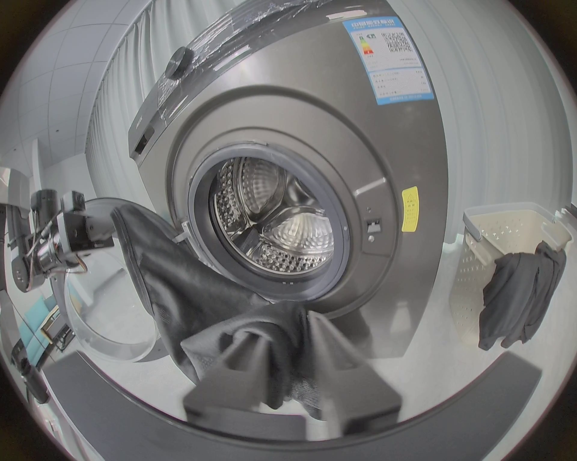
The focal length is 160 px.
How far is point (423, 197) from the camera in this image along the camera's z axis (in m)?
0.14

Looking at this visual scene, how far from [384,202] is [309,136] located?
0.12m

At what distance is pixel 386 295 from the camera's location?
226 mm

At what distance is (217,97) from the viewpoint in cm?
16.3

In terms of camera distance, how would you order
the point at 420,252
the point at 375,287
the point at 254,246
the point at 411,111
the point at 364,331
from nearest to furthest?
the point at 411,111 < the point at 420,252 < the point at 375,287 < the point at 364,331 < the point at 254,246

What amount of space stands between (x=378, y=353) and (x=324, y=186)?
1.544 feet

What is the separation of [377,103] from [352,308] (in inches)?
12.47

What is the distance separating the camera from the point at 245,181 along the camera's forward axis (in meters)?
0.57

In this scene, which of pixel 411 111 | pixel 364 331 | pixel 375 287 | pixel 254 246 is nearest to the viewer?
pixel 411 111

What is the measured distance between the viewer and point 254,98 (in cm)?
15.7

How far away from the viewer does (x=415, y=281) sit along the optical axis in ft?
0.64

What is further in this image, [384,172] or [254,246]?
[254,246]

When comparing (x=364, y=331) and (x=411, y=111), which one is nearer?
(x=411, y=111)

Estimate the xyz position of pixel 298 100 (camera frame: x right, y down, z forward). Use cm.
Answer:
(1.0, -14.7, 14.5)

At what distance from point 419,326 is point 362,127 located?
38.9 centimetres

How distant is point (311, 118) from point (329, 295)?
0.922 feet

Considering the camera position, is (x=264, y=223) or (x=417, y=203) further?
(x=264, y=223)

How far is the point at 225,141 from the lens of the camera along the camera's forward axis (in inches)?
7.98

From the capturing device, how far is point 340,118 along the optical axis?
0.14 metres

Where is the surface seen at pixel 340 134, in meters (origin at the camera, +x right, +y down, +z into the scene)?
(0.057, -0.105, 0.151)

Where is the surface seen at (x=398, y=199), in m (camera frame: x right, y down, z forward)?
(0.127, -0.036, 0.158)

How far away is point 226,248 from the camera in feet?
1.30

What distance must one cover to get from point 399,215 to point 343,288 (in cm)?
15.5
